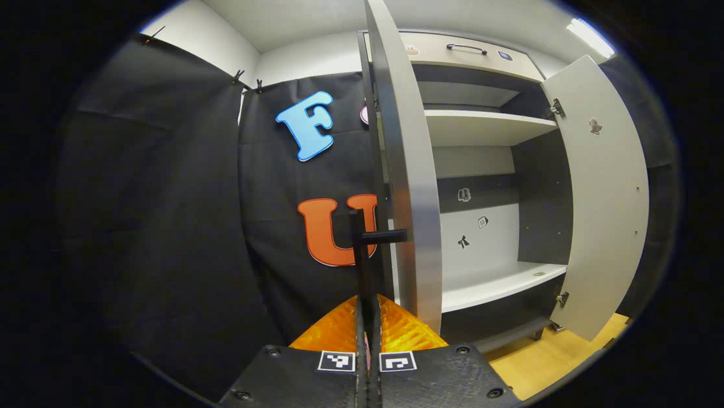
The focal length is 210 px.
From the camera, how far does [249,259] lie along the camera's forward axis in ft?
2.294

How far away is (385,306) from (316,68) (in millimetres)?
1349

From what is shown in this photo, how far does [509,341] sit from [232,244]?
38.13 inches

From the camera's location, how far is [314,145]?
0.756m

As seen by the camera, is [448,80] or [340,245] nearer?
[448,80]

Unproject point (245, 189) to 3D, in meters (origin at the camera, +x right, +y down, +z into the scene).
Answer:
(-0.452, -0.065, 0.717)

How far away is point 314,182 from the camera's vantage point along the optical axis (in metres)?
0.749

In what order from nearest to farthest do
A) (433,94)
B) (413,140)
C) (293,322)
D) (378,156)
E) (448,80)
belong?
(413,140), (378,156), (448,80), (433,94), (293,322)

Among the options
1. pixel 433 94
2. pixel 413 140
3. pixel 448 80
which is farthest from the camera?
pixel 433 94

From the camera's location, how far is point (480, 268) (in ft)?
1.965

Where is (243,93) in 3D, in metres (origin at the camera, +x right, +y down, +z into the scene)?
(-0.567, -0.588, 0.740)

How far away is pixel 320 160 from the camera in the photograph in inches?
29.68

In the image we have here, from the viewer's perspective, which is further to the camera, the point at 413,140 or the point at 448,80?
the point at 448,80

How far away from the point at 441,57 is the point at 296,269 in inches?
33.96

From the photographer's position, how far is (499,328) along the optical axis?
1.436 feet

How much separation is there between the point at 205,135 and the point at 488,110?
0.995 meters

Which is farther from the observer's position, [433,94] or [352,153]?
[352,153]

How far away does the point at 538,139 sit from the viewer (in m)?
0.423

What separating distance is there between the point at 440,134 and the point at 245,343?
1006 mm

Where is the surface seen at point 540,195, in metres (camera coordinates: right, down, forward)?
(0.540, -0.033, 0.462)

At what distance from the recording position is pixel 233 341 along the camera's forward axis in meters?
0.473

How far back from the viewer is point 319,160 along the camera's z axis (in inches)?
29.68

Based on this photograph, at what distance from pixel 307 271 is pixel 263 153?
54.5 cm
